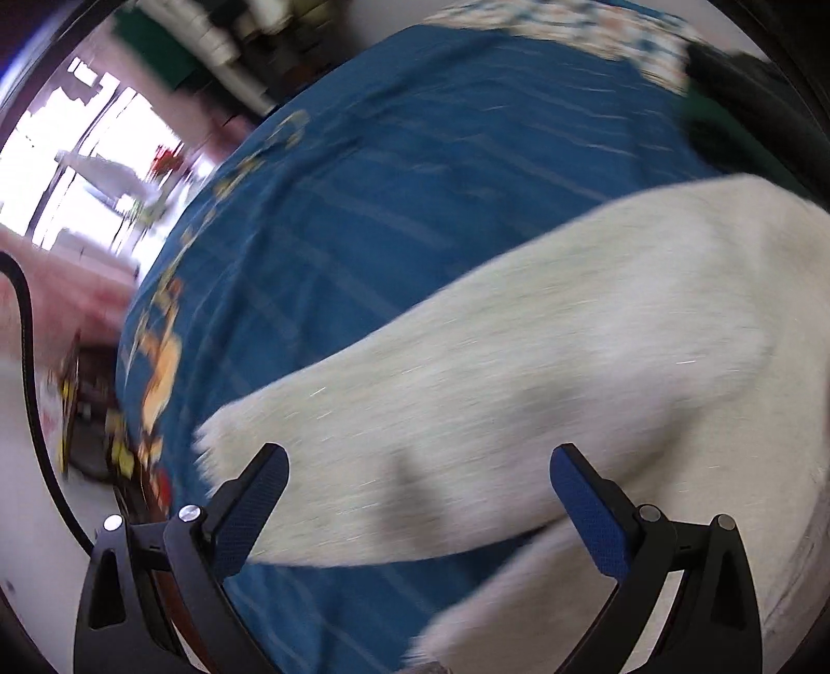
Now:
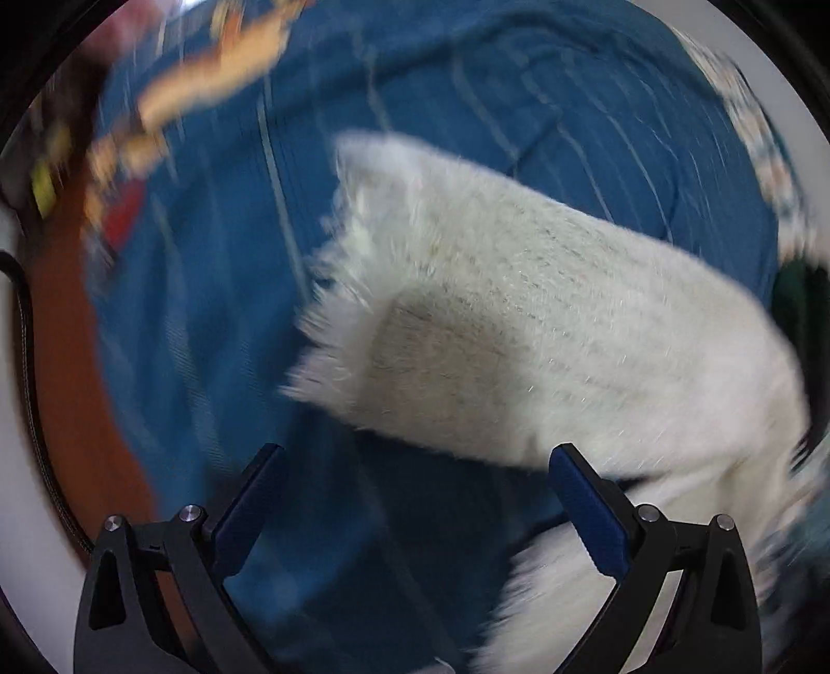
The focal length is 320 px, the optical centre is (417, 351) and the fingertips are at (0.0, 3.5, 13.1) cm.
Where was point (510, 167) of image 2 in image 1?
[293, 359]
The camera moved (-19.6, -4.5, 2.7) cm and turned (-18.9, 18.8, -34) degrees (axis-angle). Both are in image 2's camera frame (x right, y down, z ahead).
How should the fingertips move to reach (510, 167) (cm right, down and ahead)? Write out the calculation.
In image 1: (293, 359)
Lens distortion: too large to triangulate
Estimated depth ≈ 14.3 cm
Right of the camera ≈ 4.9 cm
Down from the camera ≈ -9.7 cm
From the fingertips = (right, down, depth) - fingertips = (4.9, -9.7, 14.3) - (0.0, 3.5, 13.1) = (4.9, -13.2, 1.2) cm
Between the fingers? no
